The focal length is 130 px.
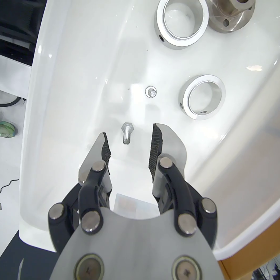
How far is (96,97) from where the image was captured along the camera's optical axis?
5.70 inches

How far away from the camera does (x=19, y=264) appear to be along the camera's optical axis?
1.945 ft

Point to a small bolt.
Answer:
(127, 132)

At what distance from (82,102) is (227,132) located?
190 millimetres

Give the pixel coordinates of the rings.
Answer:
(182,24)

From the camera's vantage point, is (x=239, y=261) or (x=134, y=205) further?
(x=239, y=261)

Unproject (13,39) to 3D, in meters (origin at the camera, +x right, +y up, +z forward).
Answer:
(-0.424, 0.335, 0.381)

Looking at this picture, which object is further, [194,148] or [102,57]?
[194,148]

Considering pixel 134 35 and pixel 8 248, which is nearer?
pixel 134 35

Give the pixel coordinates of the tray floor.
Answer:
[64, 80]

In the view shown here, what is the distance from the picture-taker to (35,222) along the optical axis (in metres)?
0.090

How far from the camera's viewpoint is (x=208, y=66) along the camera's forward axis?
13.5 cm

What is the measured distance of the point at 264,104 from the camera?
15.5 centimetres

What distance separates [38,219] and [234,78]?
0.232 meters

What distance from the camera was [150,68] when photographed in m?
0.134

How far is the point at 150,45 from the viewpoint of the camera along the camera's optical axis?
0.124 metres

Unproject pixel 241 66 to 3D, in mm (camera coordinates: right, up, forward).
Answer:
(116, 85, 136)

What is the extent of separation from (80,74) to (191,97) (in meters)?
0.126

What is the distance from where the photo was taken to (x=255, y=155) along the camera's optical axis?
161mm

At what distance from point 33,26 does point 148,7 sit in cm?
52.4
